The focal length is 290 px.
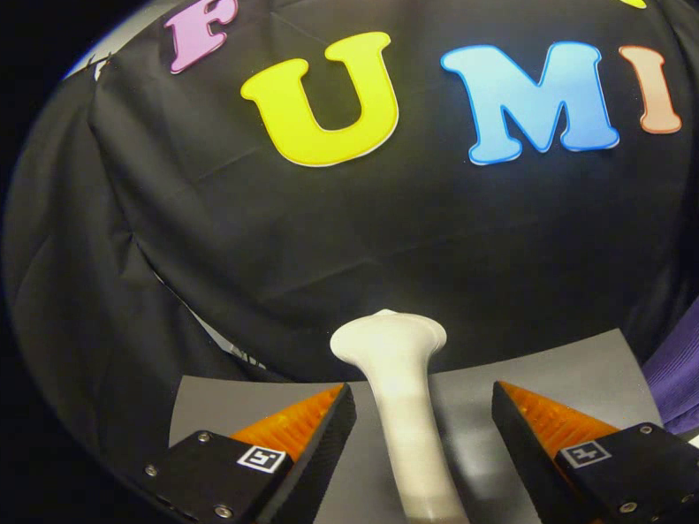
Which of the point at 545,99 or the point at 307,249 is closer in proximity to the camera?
the point at 545,99

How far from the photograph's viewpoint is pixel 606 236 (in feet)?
1.71

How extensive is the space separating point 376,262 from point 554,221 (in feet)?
1.47

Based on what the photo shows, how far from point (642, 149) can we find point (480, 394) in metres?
0.73

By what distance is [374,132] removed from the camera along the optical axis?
53.0 cm

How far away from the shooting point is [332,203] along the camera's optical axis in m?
0.62

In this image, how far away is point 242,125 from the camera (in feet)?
1.66

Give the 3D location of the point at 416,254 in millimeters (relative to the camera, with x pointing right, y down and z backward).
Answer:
(157, -22, -670)

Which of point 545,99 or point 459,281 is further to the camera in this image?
point 459,281

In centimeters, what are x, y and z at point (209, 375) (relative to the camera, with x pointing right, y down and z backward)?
(-40.3, 34.0, -67.4)

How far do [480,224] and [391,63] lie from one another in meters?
0.45

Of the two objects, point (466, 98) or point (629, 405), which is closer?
point (629, 405)

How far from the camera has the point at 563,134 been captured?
1.393 ft

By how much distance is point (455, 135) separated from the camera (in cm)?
50.4

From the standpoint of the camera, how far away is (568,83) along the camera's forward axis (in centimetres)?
34.7

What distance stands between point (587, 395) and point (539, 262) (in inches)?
22.55

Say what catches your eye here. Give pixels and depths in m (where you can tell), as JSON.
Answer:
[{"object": "black cloth wall", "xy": [411, 230], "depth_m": 0.640}, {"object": "white garment steamer", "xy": [402, 406]}]

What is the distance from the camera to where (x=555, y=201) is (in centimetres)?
52.2
